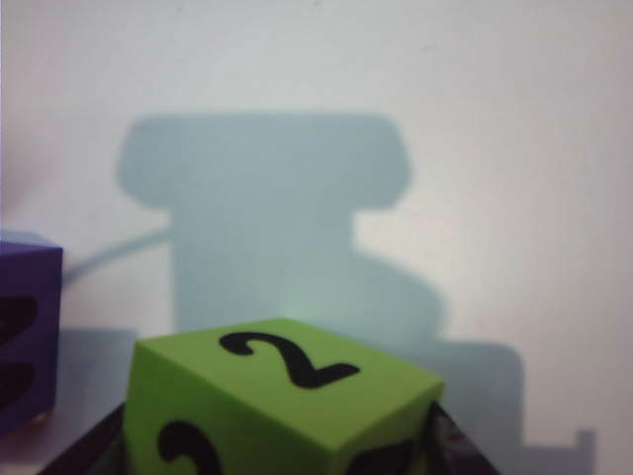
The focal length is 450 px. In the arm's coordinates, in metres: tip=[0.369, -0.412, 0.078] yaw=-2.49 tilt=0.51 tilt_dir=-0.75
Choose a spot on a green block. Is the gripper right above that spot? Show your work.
Green block: pixel (280, 396)
Where the gripper would land: (281, 418)
Offset right in the image ≈ 0.003 m
Offset up in the image ≈ 0.013 m
Image right, in the arm's axes = (cos(yaw), sin(yaw)) = (cos(-2.49), sin(-2.49)) = (-0.795, -0.606)
Image up, in the arm's axes = (-sin(yaw), cos(yaw)) = (0.606, -0.795)
Move = offset right * image right + offset up * image up = 0.003 * (-0.795, -0.606) + 0.013 * (0.606, -0.795) = (0.005, -0.012) m
Target = tip + move = (0.369, -0.412) + (0.005, -0.012) = (0.374, -0.424) m
Length of the move = sqrt(0.005^2 + (-0.012)^2) = 0.013 m
Lined up (within 0.02 m)? 0.013 < 0.02, so yes
